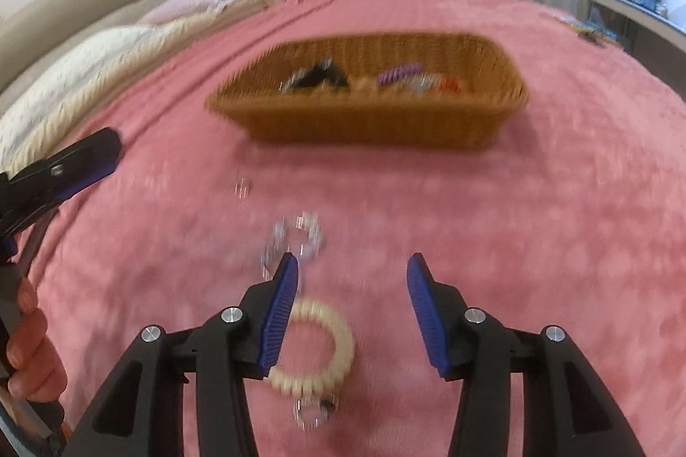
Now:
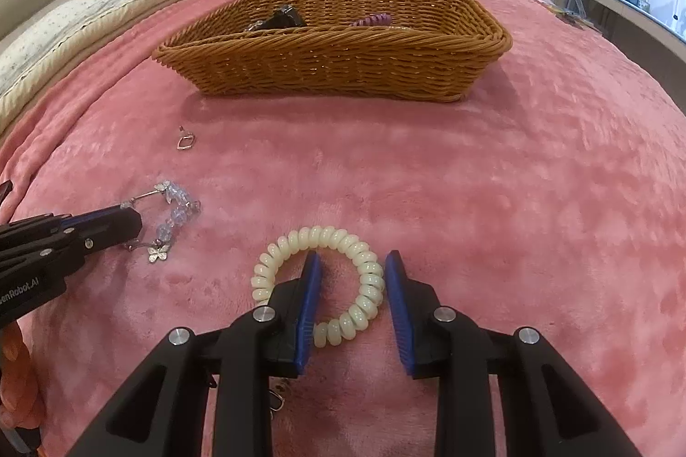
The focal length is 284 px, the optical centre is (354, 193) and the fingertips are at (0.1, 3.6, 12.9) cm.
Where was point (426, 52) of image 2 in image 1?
[453, 114]
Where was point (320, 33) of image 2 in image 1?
[361, 99]
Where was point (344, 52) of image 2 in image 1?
[383, 113]
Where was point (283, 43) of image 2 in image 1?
[330, 106]
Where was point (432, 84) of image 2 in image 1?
[460, 135]
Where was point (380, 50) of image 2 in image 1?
[414, 113]
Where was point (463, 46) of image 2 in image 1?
[486, 109]
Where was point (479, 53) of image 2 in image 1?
[499, 113]
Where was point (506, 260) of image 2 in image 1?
[518, 294]
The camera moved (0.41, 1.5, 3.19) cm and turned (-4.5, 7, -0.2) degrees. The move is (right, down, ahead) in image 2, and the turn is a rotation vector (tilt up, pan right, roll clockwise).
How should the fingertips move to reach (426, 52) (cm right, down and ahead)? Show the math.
In image 1: (453, 114)
Lens distortion: too large to triangulate
Depth by eye ~ 15.0 cm
Right of the camera ~ 4.3 cm
Down from the camera ~ -8.4 cm
Offset = (right, down, depth) - fingertips = (4.3, -8.4, 15.0) - (0.1, 3.6, 12.9) = (4.2, -12.0, 2.1) cm
Would closing now pinch that exact spot? no
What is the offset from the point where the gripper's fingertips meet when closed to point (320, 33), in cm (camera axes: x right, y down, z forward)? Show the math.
In image 1: (361, 99)
Lens distortion: too large to triangulate
Depth by eye ~ 14.9 cm
Right of the camera ~ -2.0 cm
Down from the camera ~ -9.5 cm
Offset = (right, down, depth) - fingertips = (-2.0, -9.5, 14.9) - (0.1, 3.6, 12.9) = (-2.1, -13.1, 2.0) cm
Would closing now pinch that exact spot? no
